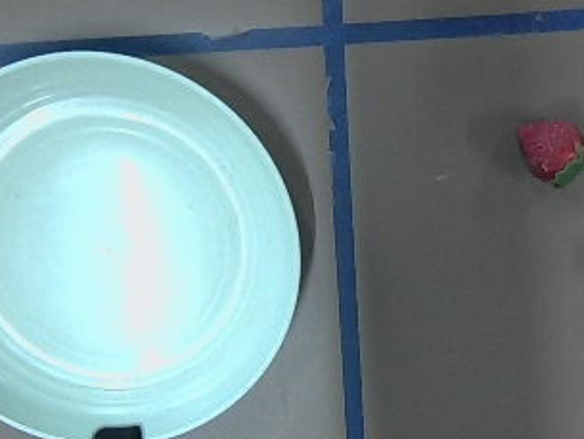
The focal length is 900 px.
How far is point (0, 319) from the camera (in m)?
0.457
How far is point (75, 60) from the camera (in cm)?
41.9
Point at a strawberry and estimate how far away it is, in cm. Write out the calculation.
Pixel: (556, 146)
Edge pixels: (541, 120), (571, 180)
Span in pixels = sqrt((571 - 541)**2 + (180 - 120)**2) = 67 px
Actual span ~ 3.2 cm
Depth = focal length * actual span / span in pixels = 900 * 3.2 / 67 = 43.0 cm
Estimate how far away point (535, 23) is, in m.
0.436
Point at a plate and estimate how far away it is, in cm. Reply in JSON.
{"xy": [96, 236], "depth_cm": 45.0}
